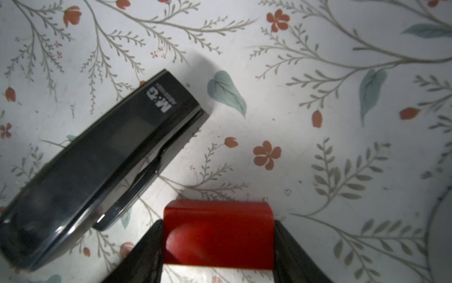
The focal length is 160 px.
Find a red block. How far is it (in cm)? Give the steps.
Pixel: (219, 234)
Opposite edges: (164, 233), (273, 236)
Size in the image = √((273 - 164)² + (236 - 233)²) = 109 px
Actual size ≈ 5.9 cm
Depth = focal length · actual size / size in the image = 160 · 5.9 / 109 = 8.7 cm
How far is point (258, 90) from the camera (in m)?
0.10
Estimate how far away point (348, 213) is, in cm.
9.2
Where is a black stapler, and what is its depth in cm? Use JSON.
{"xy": [74, 197], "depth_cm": 6.4}
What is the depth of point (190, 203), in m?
0.10
